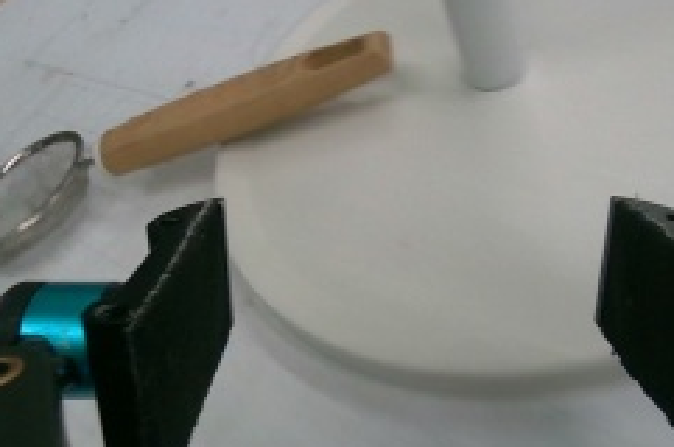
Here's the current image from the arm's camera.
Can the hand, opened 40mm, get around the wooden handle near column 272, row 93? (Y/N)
Y.
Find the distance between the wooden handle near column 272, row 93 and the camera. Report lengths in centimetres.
20.5cm.
